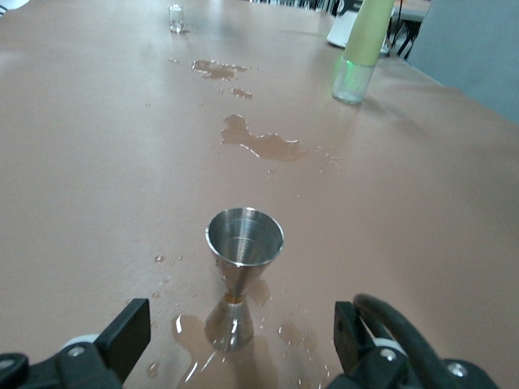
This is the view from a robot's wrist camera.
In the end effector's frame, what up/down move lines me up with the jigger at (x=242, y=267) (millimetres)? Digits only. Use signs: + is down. -21
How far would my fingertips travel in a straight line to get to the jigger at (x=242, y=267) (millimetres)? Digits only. 27
